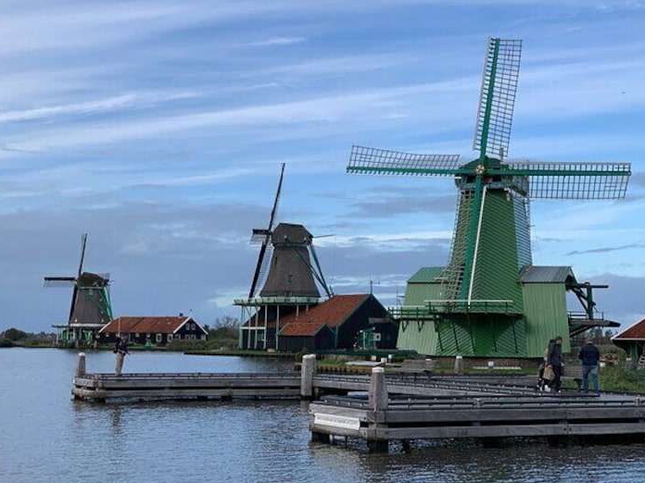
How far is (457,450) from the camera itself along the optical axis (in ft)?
88.8

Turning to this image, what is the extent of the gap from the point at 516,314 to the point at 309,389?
18175mm

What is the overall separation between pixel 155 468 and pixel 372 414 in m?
5.53

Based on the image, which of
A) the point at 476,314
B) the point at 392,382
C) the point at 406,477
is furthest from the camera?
the point at 476,314

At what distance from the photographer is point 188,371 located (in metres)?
73.5

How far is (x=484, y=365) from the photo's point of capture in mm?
56847

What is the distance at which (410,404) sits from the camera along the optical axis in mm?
26919

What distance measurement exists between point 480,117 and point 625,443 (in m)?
34.3

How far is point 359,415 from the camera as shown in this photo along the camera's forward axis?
2631 centimetres

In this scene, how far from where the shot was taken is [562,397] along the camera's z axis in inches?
1171

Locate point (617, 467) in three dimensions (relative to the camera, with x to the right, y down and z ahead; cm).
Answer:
(705, 542, 2493)

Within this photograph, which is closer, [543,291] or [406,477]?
[406,477]

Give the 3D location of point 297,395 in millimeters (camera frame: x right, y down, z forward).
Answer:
(-1034, 6495, 43593)

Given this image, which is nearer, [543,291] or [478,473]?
[478,473]

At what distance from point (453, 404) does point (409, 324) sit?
3451 cm

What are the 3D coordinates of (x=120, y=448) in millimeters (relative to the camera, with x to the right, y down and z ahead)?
(-5365, 5514, 27463)

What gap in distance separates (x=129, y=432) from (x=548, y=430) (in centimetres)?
1222

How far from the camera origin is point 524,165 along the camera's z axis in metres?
59.3

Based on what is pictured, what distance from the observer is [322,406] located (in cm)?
2801

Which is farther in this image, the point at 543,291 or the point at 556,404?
the point at 543,291

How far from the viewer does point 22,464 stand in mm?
25045

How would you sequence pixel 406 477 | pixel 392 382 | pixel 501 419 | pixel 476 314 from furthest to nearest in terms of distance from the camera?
pixel 476 314 → pixel 392 382 → pixel 501 419 → pixel 406 477

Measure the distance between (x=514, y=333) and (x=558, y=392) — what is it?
1067 inches
